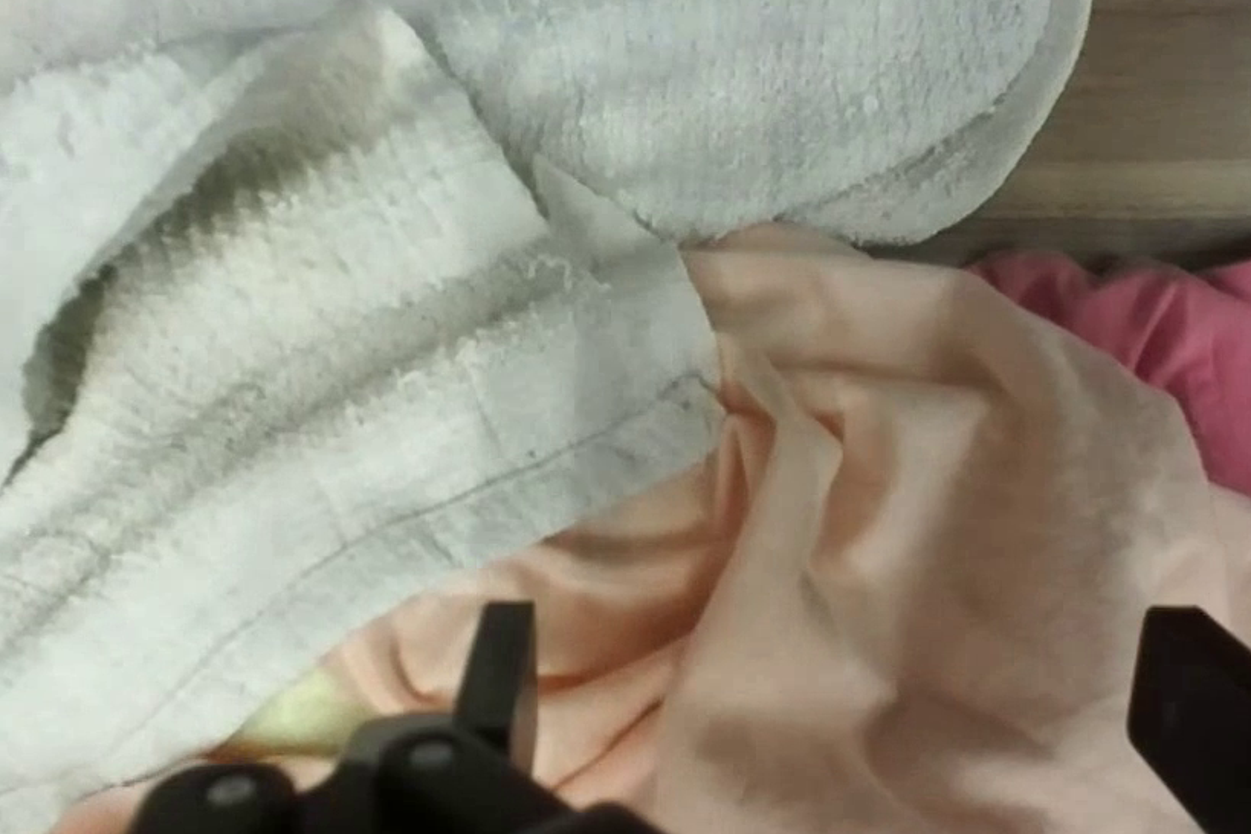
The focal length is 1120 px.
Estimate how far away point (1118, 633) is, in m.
0.201
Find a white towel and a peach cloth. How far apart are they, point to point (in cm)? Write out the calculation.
White towel: pixel (158, 472), depth ≈ 20.9 cm
Peach cloth: pixel (843, 614), depth ≈ 20.3 cm
Difference in the image plane ≈ 12.9 cm
Depth difference = 20.9 − 20.3 = 0.6 cm
Total distance = √(difference in the image plane² + depth difference²) = √(12.9² + 0.6²) = 12.9 cm
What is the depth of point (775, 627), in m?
0.197
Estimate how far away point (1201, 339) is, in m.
0.253
